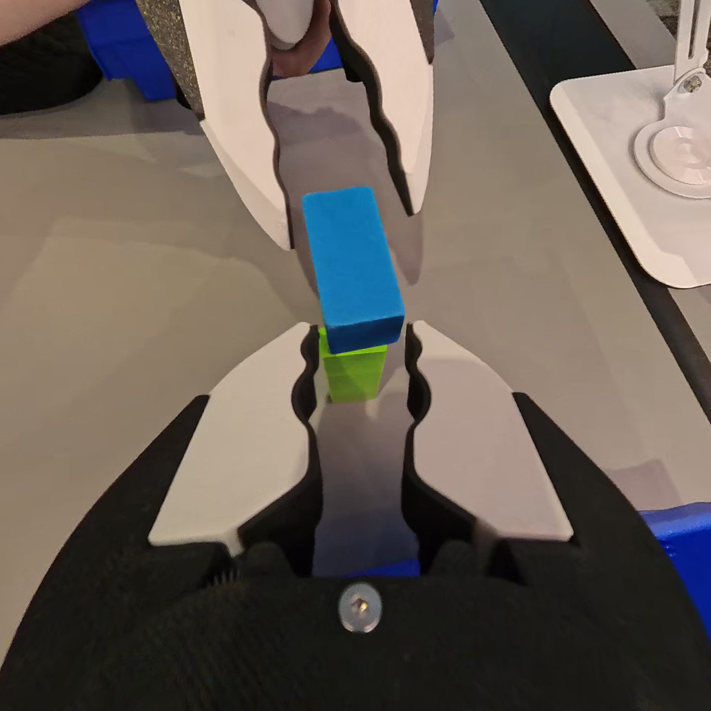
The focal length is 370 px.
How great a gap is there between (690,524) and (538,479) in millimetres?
104

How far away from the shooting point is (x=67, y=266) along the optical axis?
278mm

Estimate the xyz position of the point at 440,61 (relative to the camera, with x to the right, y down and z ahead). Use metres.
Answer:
(0.084, -0.287, 0.354)

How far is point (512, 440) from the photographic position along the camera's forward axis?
0.080 metres

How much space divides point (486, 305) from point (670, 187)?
193mm

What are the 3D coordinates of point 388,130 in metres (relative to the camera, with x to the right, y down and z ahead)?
(0.014, -0.092, 0.150)

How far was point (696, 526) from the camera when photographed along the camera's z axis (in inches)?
5.01

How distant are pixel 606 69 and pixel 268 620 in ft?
1.662

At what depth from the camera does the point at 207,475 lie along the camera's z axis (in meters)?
0.075

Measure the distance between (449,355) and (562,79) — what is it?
15.60 inches

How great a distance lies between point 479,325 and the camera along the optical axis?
0.264 meters

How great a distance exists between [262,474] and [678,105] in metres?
0.473

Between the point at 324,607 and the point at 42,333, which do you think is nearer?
the point at 324,607

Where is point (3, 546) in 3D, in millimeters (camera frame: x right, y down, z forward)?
(-198, 108, 218)

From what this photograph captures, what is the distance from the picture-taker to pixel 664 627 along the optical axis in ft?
0.168

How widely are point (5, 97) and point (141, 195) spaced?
0.500 ft

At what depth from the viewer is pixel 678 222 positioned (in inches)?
11.34

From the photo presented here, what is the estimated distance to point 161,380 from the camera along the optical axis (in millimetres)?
251

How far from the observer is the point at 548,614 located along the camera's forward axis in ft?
0.162
